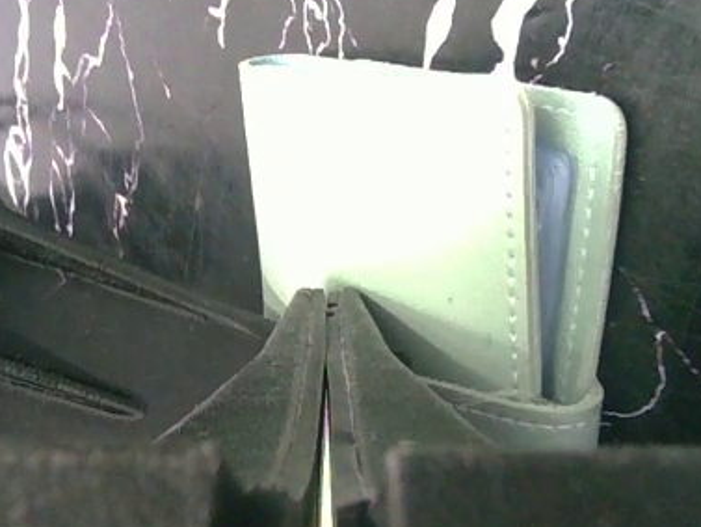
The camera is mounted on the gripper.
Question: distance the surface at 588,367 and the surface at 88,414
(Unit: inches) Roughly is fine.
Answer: Looks like 3 in.

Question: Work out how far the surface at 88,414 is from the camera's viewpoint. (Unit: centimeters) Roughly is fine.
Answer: Around 14 cm.

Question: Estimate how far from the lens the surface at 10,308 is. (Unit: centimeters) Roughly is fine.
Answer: Roughly 14 cm.

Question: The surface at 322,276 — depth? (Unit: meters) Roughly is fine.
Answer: About 0.15 m from the camera.

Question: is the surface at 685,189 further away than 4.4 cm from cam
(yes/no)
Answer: yes

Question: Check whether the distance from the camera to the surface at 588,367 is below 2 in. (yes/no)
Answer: no

